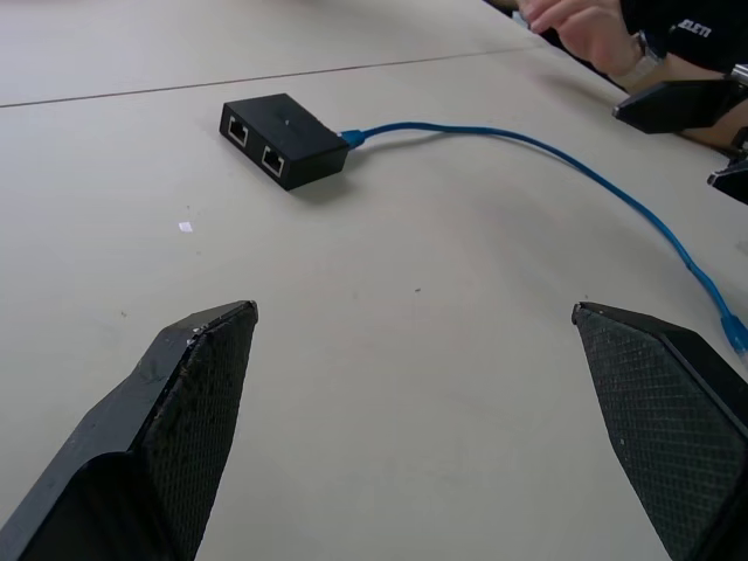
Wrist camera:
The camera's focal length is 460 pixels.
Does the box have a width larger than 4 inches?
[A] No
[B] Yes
A
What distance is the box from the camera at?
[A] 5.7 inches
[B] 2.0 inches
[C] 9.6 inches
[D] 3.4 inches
C
